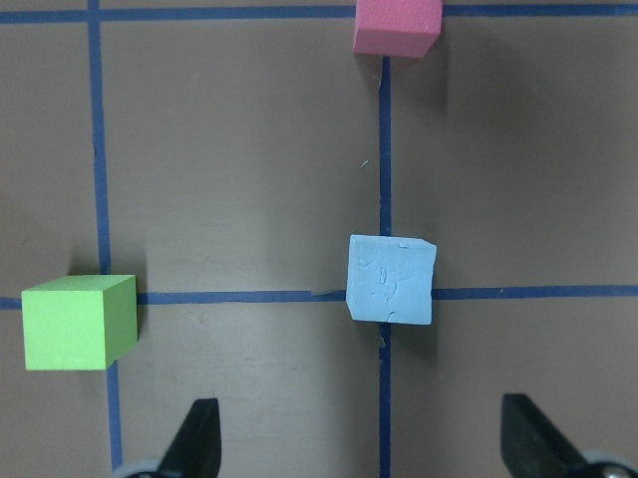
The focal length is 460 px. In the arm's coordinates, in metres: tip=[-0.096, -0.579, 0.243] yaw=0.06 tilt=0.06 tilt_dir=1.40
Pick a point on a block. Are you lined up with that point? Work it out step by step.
Block: pixel (78, 318)
Going straight down, the gripper lands at: (334, 290)
Gap right in the picture ≈ -0.192 m
Gap up in the picture ≈ -0.006 m
Picture right, in the arm's axes = (cos(yaw), sin(yaw)) = (cos(0.06), sin(0.06)) = (0.998, 0.060)
Picture up, in the arm's axes = (-sin(yaw), cos(yaw)) = (-0.060, 0.998)
Move = gap right · picture right + gap up · picture up = -0.192 · (0.998, 0.060) + (-0.006) · (-0.060, 0.998) = (-0.191, -0.018) m
Target = tip + move = (-0.096, -0.579) + (-0.191, -0.018) = (-0.287, -0.597) m
Distance to move = √((-0.191)² + (-0.018)²) = 0.192 m
Lined up (within 0.02 m)? 0.192 ≥ 0.02, so no
